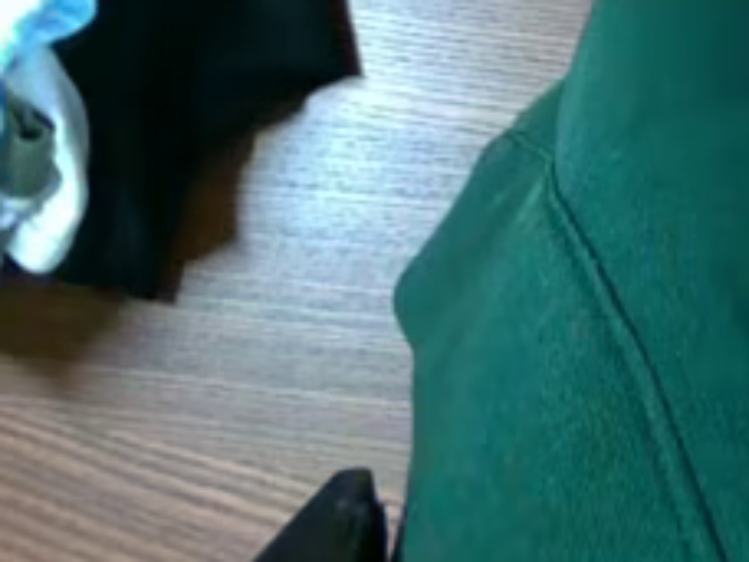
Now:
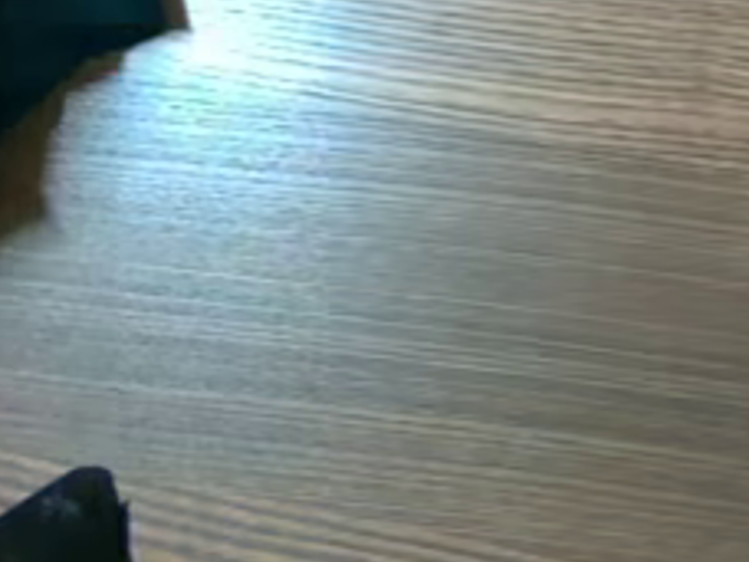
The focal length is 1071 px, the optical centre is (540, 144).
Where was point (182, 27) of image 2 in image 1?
[356, 74]
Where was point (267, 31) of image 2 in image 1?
[429, 76]
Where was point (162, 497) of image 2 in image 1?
hidden
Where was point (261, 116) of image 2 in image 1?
[423, 150]
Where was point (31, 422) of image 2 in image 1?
[217, 425]
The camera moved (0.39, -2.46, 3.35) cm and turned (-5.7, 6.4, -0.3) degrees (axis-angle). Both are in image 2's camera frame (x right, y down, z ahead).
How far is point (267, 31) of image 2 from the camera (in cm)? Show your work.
Same point in image 1: (429, 76)
Lens distortion: small
Without the rotation = (429, 76) rotated by (5.7, -6.4, 0.3) degrees = (305, -35)
Parallax in y = -35 - 31 = -66 px
Pixels from centre = -35 - 144 = -179 px
Depth = (focal length · move down - pixels from centre · move ahead) / parallax = (1071 · (-2.46) - (-179) · 3.35) / (-66) = (-2634.66 - (-599.65)) / (-66) = -2035.01 / (-66) = 30.8 cm
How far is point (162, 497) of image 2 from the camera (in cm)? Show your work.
Same point in image 1: hidden, so can't triangulate
Depth by eye ≈ 31.4 cm
